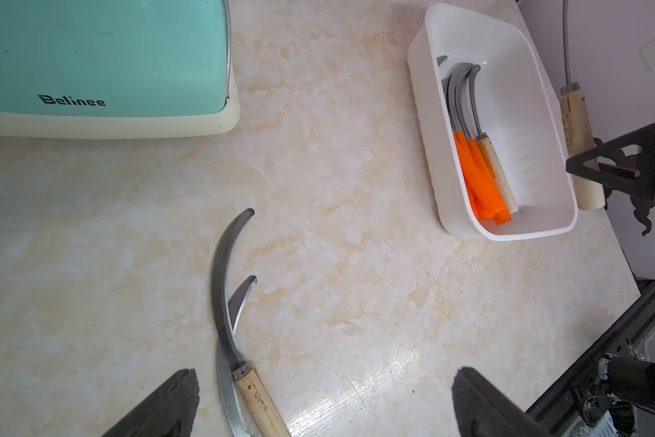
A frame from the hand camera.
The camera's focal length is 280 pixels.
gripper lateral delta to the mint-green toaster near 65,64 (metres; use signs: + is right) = -0.188
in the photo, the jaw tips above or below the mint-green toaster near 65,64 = below
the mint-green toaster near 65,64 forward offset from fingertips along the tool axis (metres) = 0.168
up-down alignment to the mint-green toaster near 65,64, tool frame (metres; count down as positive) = -0.096
